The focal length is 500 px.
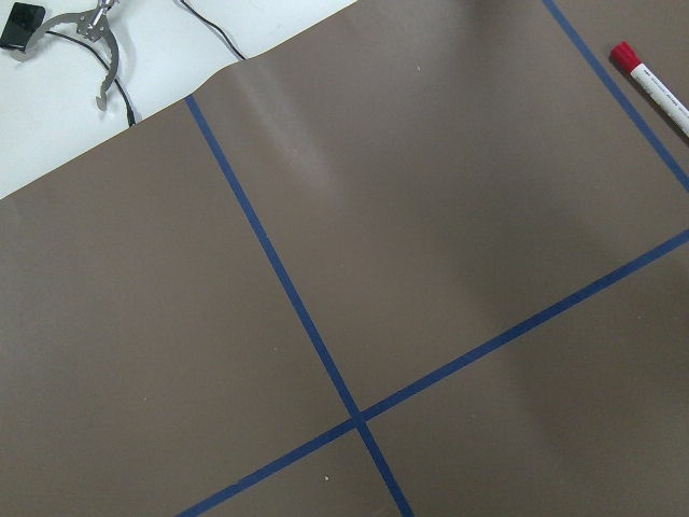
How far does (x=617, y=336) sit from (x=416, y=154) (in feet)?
0.879

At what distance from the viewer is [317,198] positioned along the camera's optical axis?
534 millimetres

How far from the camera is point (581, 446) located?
46.4 cm

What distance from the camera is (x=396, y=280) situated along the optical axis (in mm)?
510

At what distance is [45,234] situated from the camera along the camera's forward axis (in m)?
0.556

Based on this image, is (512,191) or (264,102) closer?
(512,191)

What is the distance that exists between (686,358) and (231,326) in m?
0.442

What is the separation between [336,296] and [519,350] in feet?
0.614

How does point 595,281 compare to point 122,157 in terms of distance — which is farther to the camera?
point 122,157

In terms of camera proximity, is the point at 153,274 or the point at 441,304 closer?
the point at 441,304

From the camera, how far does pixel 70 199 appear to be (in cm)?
56.1

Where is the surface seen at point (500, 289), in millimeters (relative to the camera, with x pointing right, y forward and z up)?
(155, 498, -29)

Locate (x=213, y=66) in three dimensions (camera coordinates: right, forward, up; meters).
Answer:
(-0.181, 0.693, 0.269)

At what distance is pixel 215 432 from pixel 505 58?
1.627 ft

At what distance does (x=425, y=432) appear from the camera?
0.480 meters

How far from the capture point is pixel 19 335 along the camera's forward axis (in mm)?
538

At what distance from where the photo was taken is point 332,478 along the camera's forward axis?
48.1cm
